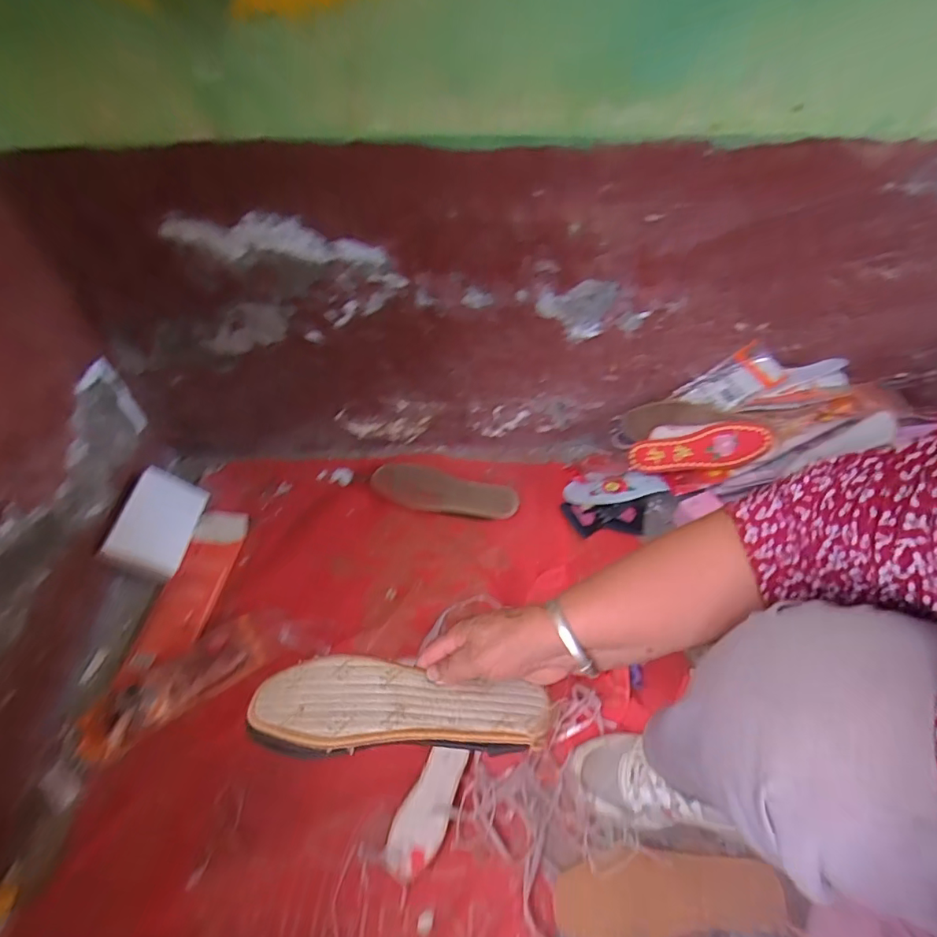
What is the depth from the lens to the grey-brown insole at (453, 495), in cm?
88.3
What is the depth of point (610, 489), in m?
0.850
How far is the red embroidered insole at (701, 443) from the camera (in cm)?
82.1
